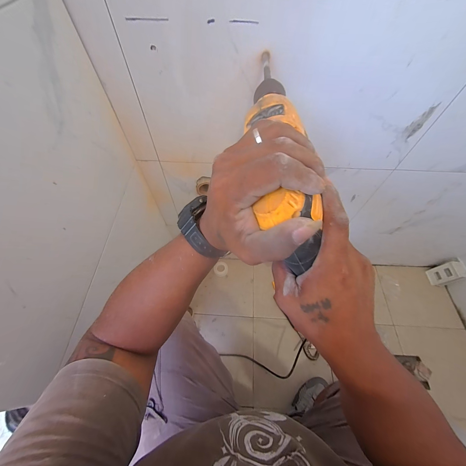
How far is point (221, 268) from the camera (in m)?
0.976
